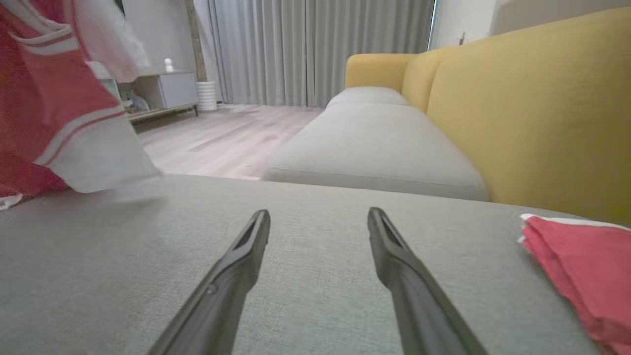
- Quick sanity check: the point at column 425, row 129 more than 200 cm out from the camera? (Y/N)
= N
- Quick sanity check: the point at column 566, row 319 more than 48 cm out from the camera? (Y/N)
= N
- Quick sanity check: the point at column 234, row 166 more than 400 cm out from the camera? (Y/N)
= N
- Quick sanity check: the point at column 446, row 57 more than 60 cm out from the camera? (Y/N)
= Y
